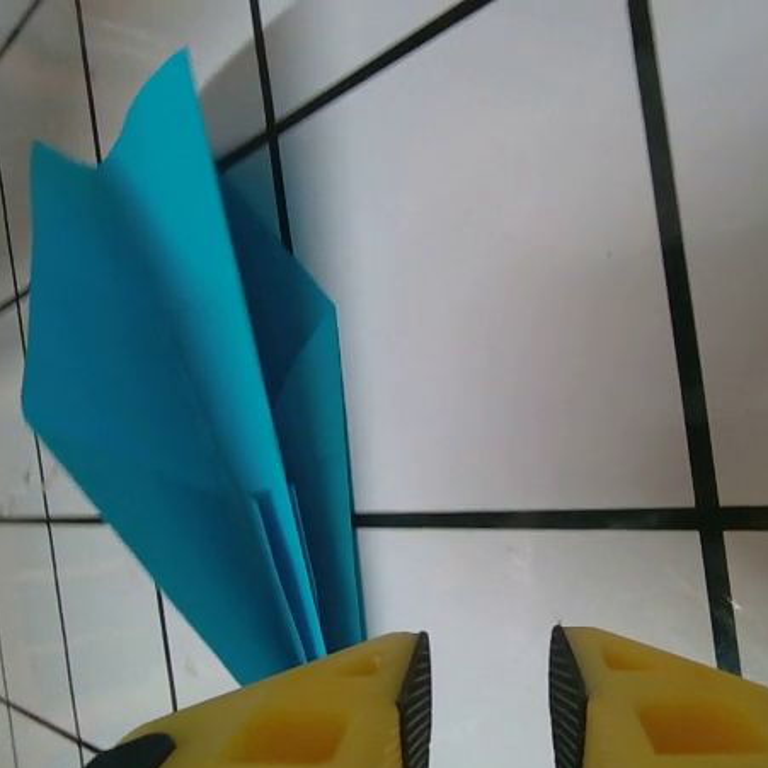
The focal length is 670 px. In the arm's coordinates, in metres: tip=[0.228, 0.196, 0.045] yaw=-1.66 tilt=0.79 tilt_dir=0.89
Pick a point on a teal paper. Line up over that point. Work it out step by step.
Teal paper: at (172, 378)
Spot straight below the gripper: (618, 596)
Gap right in the image ≈ -0.104 m
Gap up in the image ≈ 0.041 m
Image right, in the arm's axes = (cos(yaw), sin(yaw)) = (cos(-1.66), sin(-1.66)) = (-0.089, -0.996)
Image up, in the arm's axes = (-sin(yaw), cos(yaw)) = (0.996, -0.089)
Move = gap right · image right + gap up · image up = -0.104 · (-0.089, -0.996) + 0.041 · (0.996, -0.089) = (0.050, 0.100) m
Target = tip + move = (0.228, 0.196) + (0.050, 0.100) = (0.278, 0.296) m
Length of the move = √(0.050² + 0.100²) = 0.112 m
Lined up before the move (within 0.02 m)? 0.112 ≥ 0.02, so no
